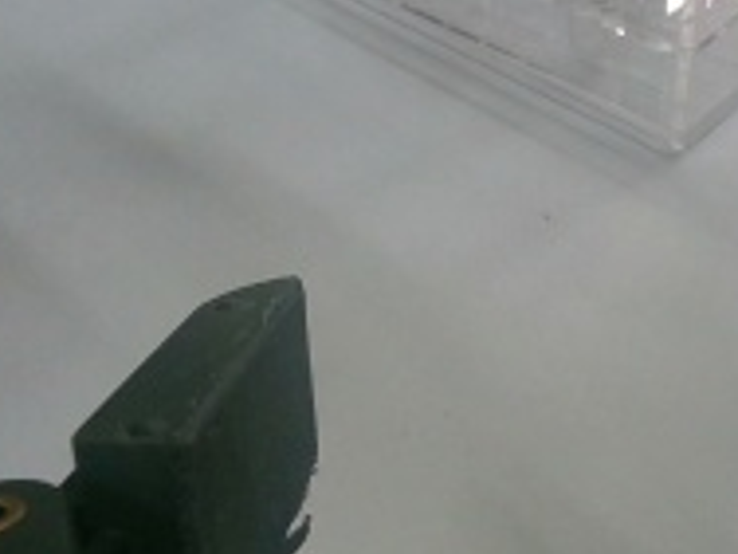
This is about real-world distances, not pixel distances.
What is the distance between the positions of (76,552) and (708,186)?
0.19 metres

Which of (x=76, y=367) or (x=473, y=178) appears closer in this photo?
(x=76, y=367)

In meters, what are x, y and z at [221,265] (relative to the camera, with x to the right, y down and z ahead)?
(-0.035, -0.003, 0.223)

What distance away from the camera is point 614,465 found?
6.48 inches

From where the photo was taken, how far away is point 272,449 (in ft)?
0.29

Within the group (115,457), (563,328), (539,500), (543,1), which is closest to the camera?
(115,457)

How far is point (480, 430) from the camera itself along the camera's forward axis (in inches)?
6.94

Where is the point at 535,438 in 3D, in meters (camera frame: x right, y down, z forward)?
(0.035, 0.033, 0.172)

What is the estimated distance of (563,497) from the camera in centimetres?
16.2

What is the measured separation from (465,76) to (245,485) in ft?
0.65

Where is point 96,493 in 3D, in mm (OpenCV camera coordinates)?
(-22, 18, 74)

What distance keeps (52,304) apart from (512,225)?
0.11 meters

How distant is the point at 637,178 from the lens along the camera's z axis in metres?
0.22

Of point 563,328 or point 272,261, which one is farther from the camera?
point 272,261

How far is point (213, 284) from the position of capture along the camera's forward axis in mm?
218

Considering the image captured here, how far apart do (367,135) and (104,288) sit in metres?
0.08

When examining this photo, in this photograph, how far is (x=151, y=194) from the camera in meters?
0.24

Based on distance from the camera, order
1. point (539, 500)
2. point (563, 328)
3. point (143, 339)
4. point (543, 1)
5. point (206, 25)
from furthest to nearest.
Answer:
point (206, 25) → point (543, 1) → point (143, 339) → point (563, 328) → point (539, 500)

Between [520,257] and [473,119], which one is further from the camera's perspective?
[473,119]

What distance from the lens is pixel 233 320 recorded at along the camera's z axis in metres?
0.09

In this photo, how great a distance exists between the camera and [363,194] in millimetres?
232

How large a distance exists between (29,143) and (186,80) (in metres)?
0.05

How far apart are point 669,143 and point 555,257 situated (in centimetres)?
5.0
